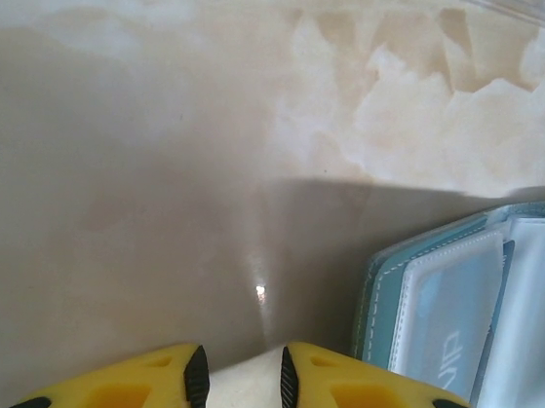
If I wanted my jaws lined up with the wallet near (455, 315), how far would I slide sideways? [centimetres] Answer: It's 5.6 centimetres right.
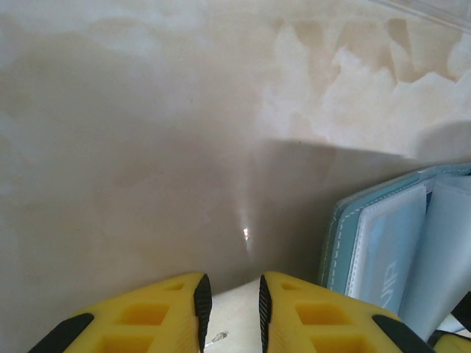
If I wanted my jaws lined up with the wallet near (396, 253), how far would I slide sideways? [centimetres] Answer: It's 5.7 centimetres right.
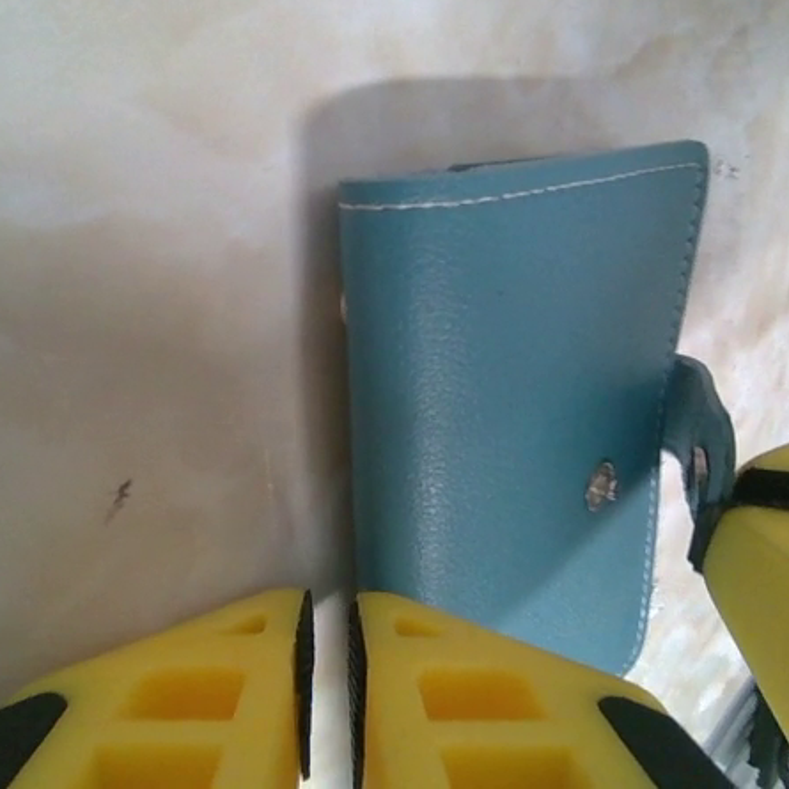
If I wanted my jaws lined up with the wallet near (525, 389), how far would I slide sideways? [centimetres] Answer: It's 2.6 centimetres right.
